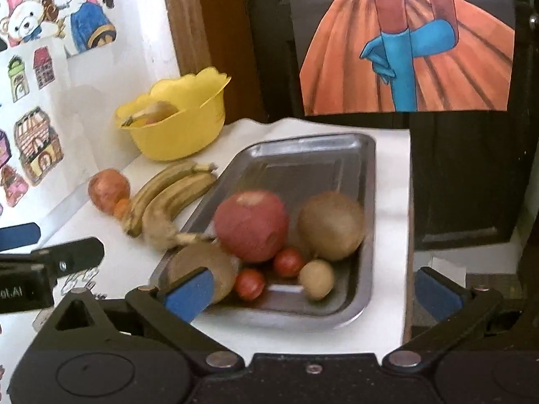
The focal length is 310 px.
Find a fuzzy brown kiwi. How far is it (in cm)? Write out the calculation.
Pixel: (331, 224)
Opposite edges: (330, 191), (330, 261)
Span in pixels = 261 − 191 = 70 px
True span ≈ 6.1 cm
Distance from the camera = focal length × true span ÷ span in pixels = 310 × 6.1 ÷ 70 = 27.0 cm
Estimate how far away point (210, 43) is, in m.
0.532
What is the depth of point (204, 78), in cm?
54.0
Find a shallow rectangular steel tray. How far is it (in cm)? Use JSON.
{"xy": [347, 157], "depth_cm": 41.4}
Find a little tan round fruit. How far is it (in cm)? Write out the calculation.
Pixel: (316, 278)
Opposite edges: (309, 261), (326, 296)
Span in pixels = √((326 − 309)² + (296 − 261)²) = 39 px
True span ≈ 3.0 cm
Distance from the camera = focal length × true span ÷ span in pixels = 310 × 3.0 ÷ 39 = 23.8 cm
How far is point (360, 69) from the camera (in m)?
0.735
